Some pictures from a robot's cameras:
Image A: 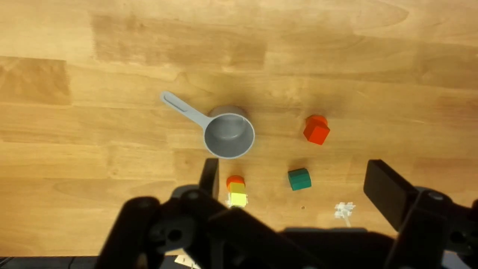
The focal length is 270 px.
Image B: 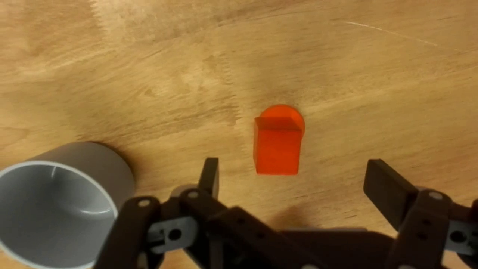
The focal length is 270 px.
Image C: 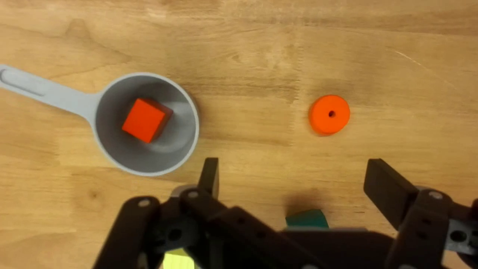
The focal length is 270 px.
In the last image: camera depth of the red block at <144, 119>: 0.244m
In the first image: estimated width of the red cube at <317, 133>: 0.045m
